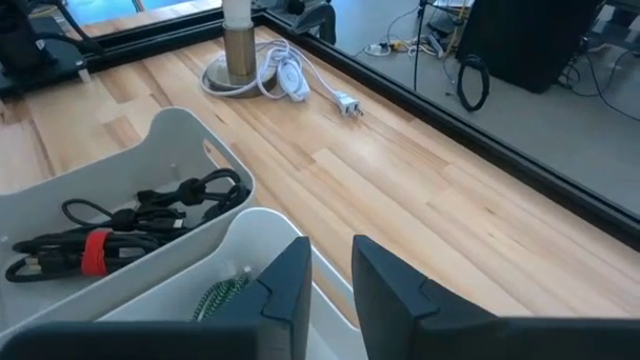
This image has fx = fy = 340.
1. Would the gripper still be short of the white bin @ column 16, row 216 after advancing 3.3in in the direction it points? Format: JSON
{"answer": true}
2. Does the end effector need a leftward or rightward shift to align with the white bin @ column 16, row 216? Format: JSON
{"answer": "left"}
